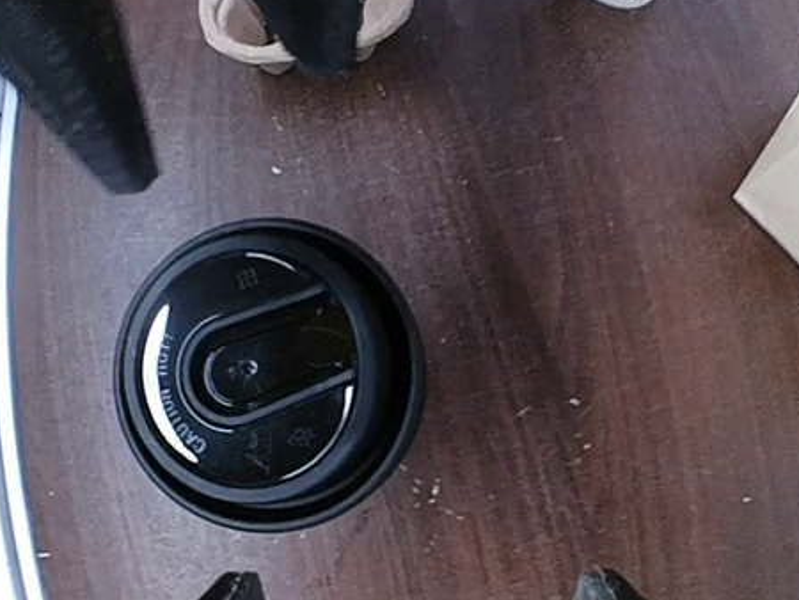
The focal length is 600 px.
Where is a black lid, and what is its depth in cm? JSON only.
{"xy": [270, 352], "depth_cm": 15.0}
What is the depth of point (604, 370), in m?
0.273
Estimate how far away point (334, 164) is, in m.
0.293
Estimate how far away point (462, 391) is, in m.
0.269
